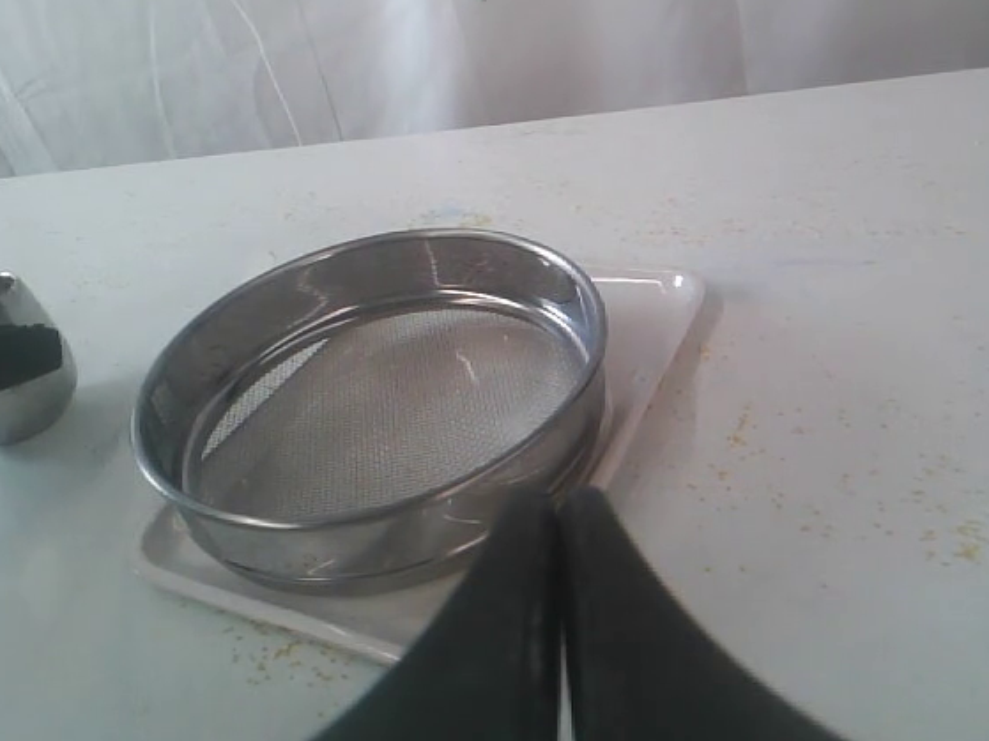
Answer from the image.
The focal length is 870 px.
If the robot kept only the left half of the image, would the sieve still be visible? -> yes
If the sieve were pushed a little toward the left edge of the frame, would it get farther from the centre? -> yes
